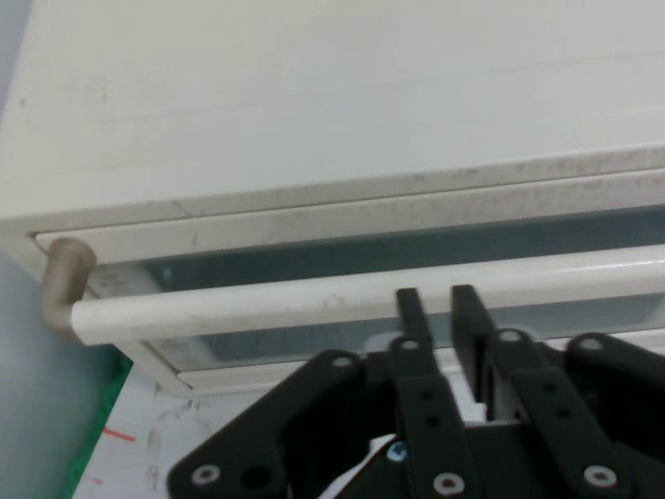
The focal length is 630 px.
[request] What's the distance from my viewpoint to the white handle bar at 240,311? Use a full sentence.
[reply] The image puts the white handle bar at 240,311 at a depth of 0.281m.
[request] I'd like the distance from the camera to the surface at 283,197. Use a full sentence.
[reply] The distance from the camera to the surface at 283,197 is 0.286m.
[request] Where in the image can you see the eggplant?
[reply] I'd need a view that shows the eggplant, and this one doesn't.
